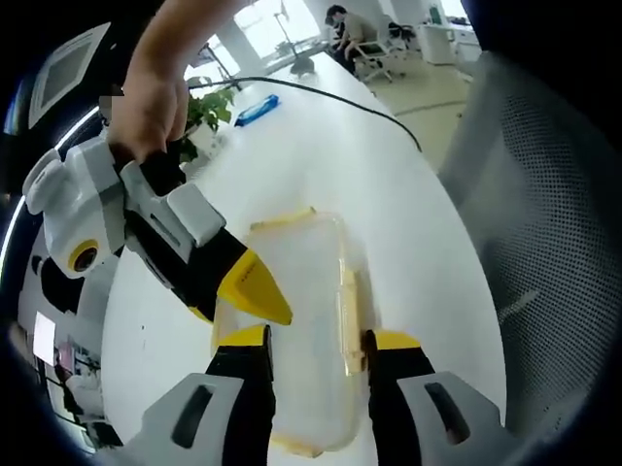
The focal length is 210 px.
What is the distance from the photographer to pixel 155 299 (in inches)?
12.81

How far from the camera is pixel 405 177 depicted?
23.9 centimetres

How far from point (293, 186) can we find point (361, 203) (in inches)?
4.69

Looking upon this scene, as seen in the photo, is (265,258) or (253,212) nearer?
(265,258)

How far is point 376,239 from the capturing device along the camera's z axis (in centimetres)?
21.2

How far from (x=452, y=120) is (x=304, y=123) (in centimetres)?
164.0

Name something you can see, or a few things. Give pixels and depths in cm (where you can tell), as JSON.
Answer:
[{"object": "white table", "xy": [330, 165], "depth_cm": 30.7}, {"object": "potted plant", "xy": [199, 112], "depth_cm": 49.8}, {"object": "grey mesh chair", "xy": [544, 223]}, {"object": "clear plastic container", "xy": [301, 311]}, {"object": "black cable", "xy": [337, 97]}, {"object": "yellow latch", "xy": [347, 309]}]

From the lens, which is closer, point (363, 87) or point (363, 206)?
point (363, 206)

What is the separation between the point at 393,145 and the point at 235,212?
11.21 inches

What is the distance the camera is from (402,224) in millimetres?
208

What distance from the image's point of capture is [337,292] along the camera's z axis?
198mm

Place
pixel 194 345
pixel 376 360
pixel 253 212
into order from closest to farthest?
pixel 376 360 → pixel 194 345 → pixel 253 212

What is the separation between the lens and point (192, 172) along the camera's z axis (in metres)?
0.613

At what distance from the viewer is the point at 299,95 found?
1.938 ft

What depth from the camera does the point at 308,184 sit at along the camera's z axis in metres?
0.302

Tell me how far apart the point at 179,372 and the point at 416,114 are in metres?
2.162

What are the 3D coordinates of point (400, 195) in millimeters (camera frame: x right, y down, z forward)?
(100, -45, 228)

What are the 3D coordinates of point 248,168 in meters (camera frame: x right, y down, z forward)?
(-0.149, -0.141, 0.416)
